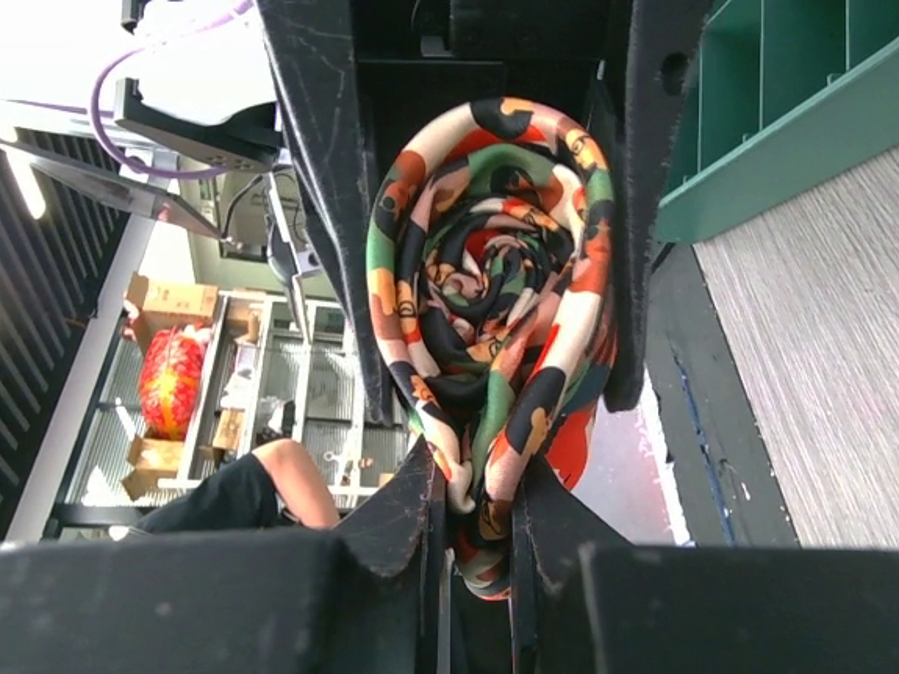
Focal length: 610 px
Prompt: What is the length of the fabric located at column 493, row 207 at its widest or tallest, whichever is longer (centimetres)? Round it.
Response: 10 cm end to end.

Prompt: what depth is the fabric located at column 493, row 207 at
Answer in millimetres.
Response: Depth: 137 mm.

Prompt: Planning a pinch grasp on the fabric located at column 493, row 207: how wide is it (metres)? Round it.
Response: About 0.05 m.

